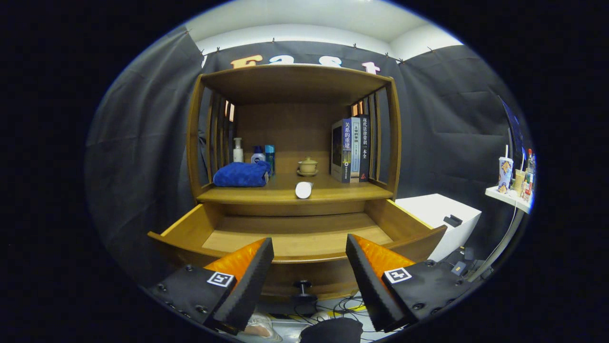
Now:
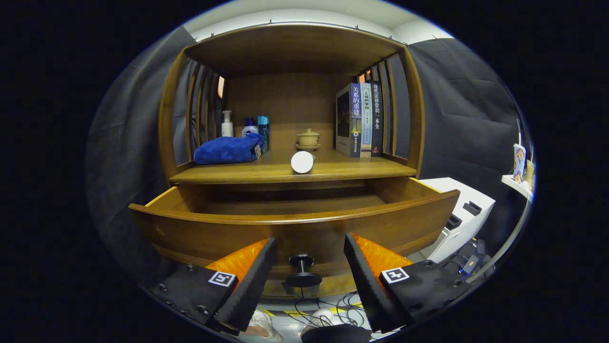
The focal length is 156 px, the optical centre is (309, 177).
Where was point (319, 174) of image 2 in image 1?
[316, 199]
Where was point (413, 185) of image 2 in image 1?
[390, 206]
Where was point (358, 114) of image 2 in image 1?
[348, 147]
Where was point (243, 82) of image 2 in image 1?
[251, 110]
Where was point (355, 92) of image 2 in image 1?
[346, 127]
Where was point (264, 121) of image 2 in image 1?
[271, 149]
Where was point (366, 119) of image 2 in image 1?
[355, 151]
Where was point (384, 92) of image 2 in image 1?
[372, 124]
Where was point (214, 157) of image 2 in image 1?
[232, 182]
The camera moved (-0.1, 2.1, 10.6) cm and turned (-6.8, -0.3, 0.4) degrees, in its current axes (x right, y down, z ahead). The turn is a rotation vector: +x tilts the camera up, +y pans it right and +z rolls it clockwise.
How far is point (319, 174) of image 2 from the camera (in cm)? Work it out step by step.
Same point in image 1: (316, 199)
Lens distortion: small
Without the rotation = (316, 199) rotated by (6.8, 0.3, -0.4) degrees = (317, 180)
Disparity in y = 180 - 174 = 6 px, too small to triangulate
Depth: about 27.0 cm
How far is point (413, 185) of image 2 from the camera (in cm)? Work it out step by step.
Same point in image 1: (390, 206)
Lens distortion: too large to triangulate
Depth: about 27.7 cm
